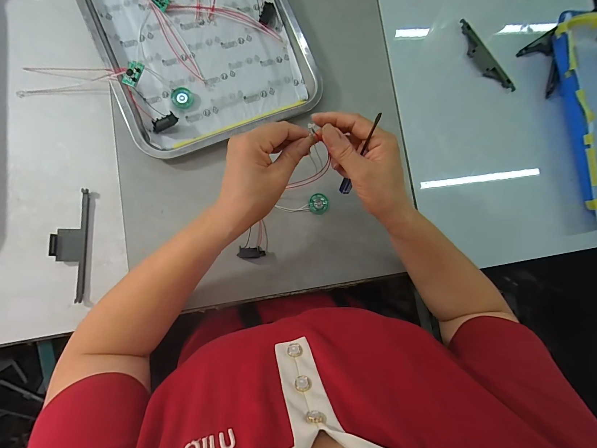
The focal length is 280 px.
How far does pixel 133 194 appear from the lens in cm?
37.3

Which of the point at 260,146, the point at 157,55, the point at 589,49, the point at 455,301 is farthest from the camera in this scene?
the point at 589,49

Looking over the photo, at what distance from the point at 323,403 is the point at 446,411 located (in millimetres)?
87

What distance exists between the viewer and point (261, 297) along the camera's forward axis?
1.263 feet

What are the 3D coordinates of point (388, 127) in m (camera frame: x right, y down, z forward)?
(0.135, -0.146, 0.427)

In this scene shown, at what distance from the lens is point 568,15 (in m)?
0.43

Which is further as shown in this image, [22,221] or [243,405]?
[22,221]

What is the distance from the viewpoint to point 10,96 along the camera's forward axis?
0.36 m

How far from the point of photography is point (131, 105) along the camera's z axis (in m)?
0.37

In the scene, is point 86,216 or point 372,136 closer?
point 372,136

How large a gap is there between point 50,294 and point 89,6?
0.37m

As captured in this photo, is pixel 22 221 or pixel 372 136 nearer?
pixel 372 136

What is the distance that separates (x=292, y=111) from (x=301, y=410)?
0.35m

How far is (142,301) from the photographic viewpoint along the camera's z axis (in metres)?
0.27

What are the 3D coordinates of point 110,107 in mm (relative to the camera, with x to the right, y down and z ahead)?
(-250, -155, 377)

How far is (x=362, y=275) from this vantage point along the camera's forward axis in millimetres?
401

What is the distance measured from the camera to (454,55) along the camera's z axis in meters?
0.45

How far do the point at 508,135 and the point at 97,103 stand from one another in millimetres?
600

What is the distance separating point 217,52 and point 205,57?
18 mm

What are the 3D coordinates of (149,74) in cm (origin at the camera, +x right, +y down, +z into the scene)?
(-20.2, -20.3, 38.7)

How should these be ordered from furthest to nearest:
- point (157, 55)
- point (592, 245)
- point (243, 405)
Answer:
1. point (592, 245)
2. point (157, 55)
3. point (243, 405)

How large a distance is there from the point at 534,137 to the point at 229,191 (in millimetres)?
483

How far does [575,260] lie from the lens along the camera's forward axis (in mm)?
731
